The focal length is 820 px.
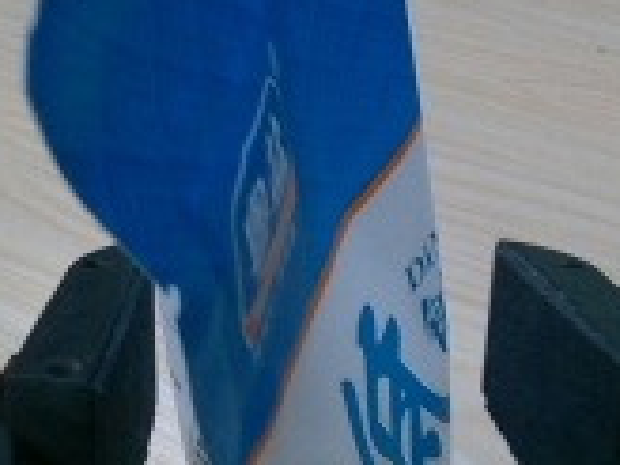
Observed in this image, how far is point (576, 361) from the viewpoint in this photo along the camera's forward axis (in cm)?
8.1

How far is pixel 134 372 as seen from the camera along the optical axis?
83 millimetres

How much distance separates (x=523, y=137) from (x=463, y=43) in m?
0.081

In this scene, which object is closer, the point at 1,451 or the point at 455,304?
the point at 1,451

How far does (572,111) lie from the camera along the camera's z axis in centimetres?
37.0

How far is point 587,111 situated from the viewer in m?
0.370

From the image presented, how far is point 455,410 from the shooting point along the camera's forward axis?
0.255 metres

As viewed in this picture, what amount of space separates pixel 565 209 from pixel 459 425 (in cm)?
11.1

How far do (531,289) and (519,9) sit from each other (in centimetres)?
37.8

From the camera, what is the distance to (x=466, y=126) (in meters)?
0.364

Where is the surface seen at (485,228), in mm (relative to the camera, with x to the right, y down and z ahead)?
(66, -1, 316)

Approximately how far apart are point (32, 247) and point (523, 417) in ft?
0.856

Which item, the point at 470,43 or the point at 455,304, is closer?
the point at 455,304

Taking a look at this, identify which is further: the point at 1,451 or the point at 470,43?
the point at 470,43

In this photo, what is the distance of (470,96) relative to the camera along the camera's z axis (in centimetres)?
38.2

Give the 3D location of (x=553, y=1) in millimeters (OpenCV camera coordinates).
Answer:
(127, -121, 444)

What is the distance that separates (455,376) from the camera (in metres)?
0.264

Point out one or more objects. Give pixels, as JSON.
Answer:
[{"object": "pouch", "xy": [285, 179]}]
